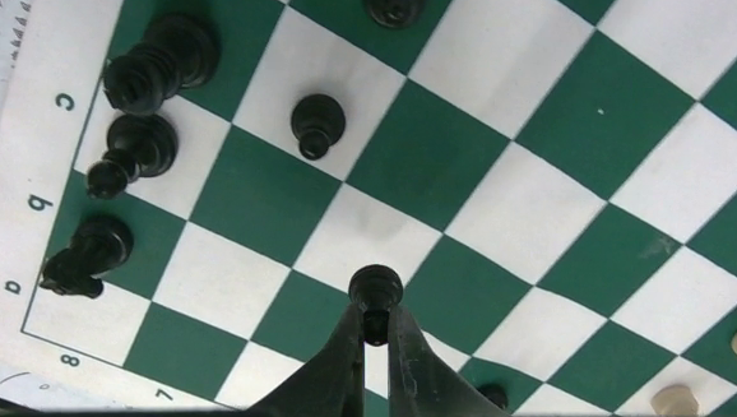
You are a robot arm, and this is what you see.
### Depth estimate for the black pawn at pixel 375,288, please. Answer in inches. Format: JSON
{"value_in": 6.2}

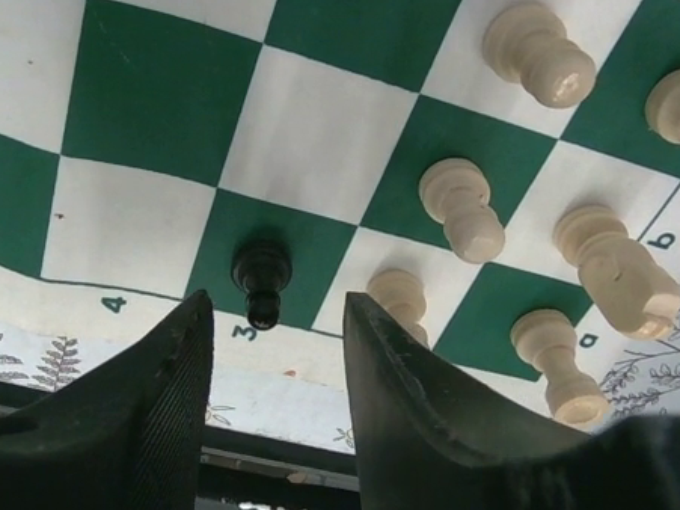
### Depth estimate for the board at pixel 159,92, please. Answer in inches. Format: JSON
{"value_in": 5.5}

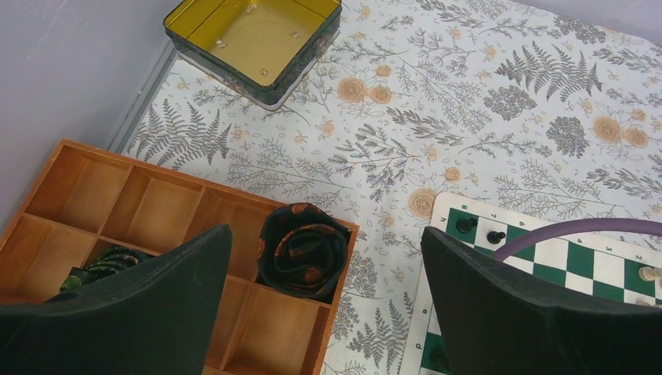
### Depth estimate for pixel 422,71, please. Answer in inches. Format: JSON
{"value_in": 18.6}

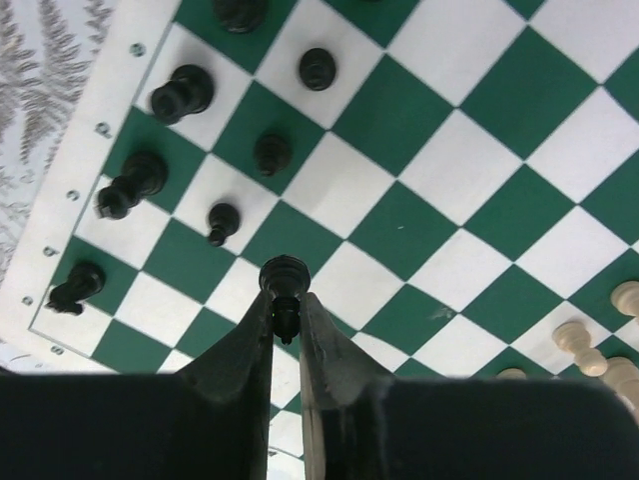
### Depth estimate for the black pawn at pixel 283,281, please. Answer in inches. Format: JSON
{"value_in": 6.0}

